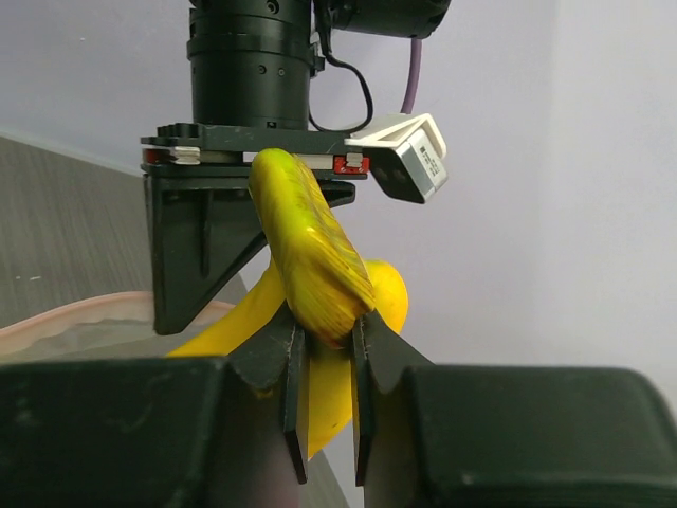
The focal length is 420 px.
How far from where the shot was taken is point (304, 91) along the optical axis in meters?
0.195

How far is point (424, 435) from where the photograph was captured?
36 mm

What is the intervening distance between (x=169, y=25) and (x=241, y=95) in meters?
0.584

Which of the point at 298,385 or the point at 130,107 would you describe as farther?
the point at 130,107

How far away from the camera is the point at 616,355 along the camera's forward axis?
0.505 m

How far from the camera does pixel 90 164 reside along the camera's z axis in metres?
0.683

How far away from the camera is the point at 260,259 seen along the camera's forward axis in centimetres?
79.6

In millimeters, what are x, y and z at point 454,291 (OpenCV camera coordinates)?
(168, 56, 611)

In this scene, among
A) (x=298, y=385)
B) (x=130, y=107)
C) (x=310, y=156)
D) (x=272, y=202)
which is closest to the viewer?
(x=298, y=385)

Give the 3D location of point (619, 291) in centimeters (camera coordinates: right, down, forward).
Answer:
(34.9, 4.7, 51.2)

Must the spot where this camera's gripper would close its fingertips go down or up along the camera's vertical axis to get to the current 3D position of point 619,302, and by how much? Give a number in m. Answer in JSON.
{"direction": "down", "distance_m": 0.043}

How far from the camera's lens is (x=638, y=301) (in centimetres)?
50.2

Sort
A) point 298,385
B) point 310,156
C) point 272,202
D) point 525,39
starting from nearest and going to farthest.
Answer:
point 298,385, point 272,202, point 310,156, point 525,39

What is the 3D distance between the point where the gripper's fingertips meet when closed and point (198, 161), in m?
0.078

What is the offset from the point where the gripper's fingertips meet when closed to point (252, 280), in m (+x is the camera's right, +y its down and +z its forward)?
(-0.166, 0.035, 0.648)

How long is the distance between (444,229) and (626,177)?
0.791 feet

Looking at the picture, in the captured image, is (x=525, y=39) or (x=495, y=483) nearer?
(x=495, y=483)

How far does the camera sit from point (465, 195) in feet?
2.043

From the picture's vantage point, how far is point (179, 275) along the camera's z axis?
0.649ft

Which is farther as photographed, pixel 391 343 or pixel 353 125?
pixel 353 125

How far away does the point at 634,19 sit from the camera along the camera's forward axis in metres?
0.549

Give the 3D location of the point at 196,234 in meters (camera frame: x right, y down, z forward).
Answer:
(-0.068, -0.009, 0.196)

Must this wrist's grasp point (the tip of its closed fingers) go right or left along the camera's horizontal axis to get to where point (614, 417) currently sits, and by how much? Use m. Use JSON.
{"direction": "right", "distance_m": 0.025}

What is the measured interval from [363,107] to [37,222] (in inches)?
20.80

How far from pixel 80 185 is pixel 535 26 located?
729 millimetres

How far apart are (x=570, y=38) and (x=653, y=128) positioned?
6.86 inches

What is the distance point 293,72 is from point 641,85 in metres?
0.556
